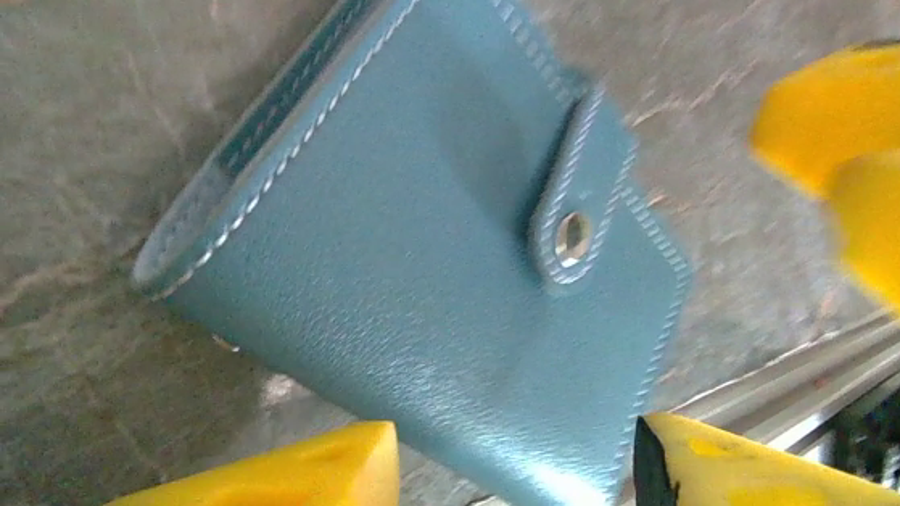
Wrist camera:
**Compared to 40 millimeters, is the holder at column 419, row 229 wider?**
Yes.

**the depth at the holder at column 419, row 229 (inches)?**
4.0 inches.

